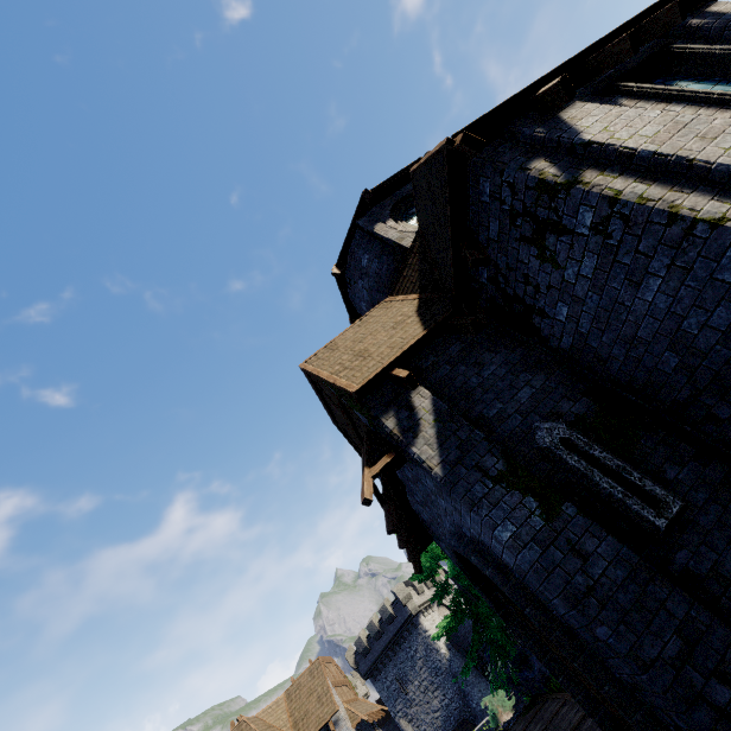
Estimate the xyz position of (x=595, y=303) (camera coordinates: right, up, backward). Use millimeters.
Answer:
(3192, 871, -5256)

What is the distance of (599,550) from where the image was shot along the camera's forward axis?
462 centimetres

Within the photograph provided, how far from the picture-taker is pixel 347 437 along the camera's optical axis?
11.9 metres

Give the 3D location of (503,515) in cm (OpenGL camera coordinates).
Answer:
(185, -198, -508)

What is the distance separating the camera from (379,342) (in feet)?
25.8

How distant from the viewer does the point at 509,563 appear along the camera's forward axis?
5388 millimetres

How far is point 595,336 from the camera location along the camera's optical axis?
563 cm

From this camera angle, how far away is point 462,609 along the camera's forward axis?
1683cm

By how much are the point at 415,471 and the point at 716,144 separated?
5.62 meters

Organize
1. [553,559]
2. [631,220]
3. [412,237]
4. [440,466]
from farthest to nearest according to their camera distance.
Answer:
[412,237] > [440,466] > [553,559] > [631,220]

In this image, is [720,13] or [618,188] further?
[720,13]

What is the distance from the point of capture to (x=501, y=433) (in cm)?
597

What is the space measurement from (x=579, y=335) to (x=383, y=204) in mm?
8448

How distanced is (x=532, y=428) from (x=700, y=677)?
3.05 m

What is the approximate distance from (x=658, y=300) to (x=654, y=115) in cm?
226

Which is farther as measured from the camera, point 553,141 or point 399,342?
point 399,342

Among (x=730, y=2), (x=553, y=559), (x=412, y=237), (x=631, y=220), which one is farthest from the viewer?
(x=412, y=237)

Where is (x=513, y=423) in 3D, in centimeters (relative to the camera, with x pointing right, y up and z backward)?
(235, -90, -603)

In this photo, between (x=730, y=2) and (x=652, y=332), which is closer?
(x=652, y=332)

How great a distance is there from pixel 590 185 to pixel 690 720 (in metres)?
5.55

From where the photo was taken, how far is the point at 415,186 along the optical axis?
8.75 metres

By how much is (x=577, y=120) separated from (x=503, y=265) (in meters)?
2.07

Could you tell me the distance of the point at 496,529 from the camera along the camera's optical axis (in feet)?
16.4
